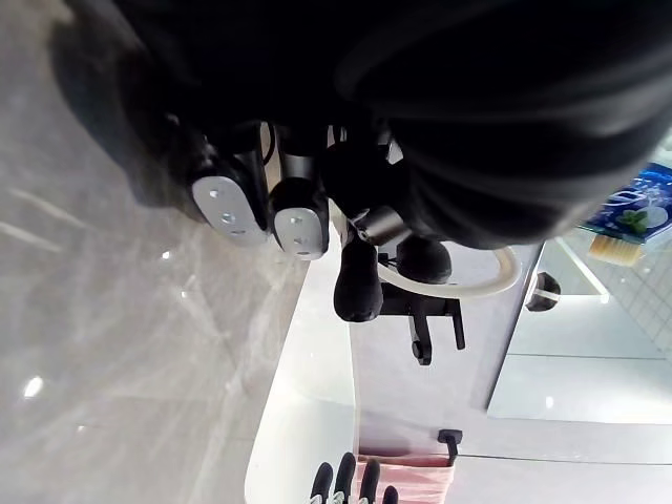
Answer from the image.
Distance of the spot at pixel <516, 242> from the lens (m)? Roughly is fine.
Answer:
0.06
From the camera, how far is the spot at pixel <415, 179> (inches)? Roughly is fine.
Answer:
3
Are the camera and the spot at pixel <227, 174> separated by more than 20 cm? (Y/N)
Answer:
N.
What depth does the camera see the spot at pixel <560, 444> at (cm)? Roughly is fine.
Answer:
85
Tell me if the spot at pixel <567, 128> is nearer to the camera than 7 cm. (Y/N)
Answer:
Y.
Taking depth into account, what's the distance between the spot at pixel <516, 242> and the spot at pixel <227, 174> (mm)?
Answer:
76
